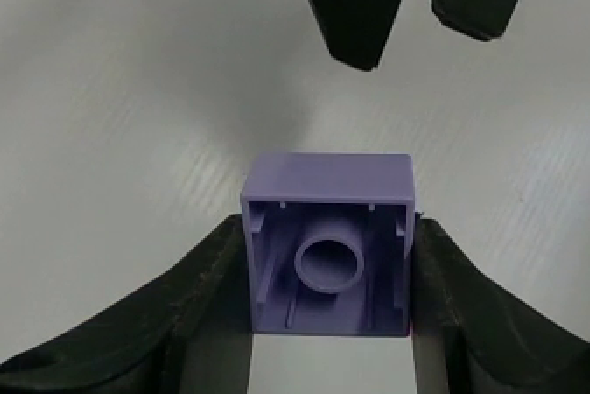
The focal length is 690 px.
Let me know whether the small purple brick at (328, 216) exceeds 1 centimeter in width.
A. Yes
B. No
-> A. Yes
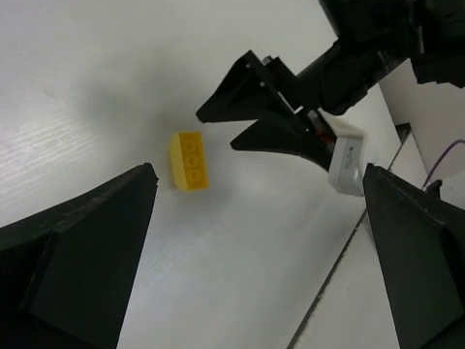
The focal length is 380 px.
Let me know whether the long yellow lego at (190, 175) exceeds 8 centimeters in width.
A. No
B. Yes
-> A. No
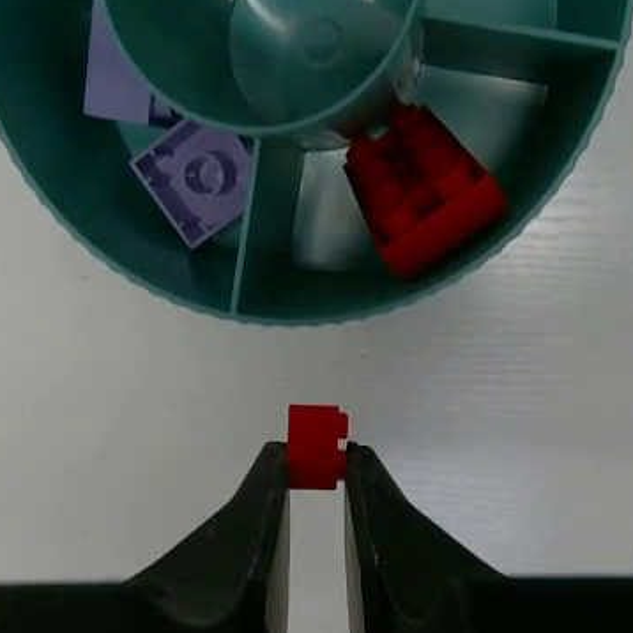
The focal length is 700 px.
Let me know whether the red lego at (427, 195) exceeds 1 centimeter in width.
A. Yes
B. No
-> A. Yes
